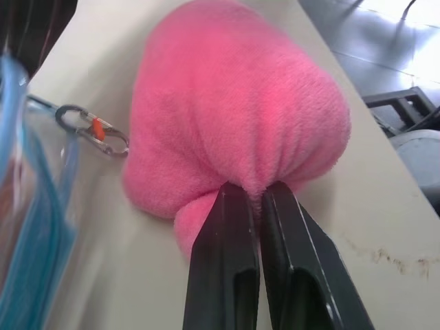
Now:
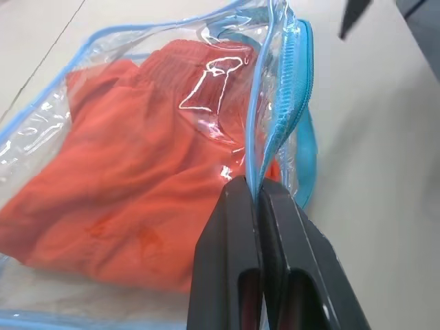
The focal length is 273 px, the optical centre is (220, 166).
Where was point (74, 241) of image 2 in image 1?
out of view
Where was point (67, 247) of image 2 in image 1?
out of view
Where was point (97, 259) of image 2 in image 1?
out of view
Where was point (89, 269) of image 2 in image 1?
out of view
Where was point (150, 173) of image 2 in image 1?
out of view
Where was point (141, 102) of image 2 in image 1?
out of view
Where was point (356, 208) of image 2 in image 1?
hidden
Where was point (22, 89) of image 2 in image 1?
out of view
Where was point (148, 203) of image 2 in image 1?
out of view
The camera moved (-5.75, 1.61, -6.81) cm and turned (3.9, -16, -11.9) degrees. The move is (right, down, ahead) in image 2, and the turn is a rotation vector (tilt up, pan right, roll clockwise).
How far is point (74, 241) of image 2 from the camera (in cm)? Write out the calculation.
Same point in image 1: out of view, so can't triangulate
Depth by eye: about 15.6 cm
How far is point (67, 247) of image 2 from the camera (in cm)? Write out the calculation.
Same point in image 1: out of view, so can't triangulate
Depth by eye: about 15.6 cm
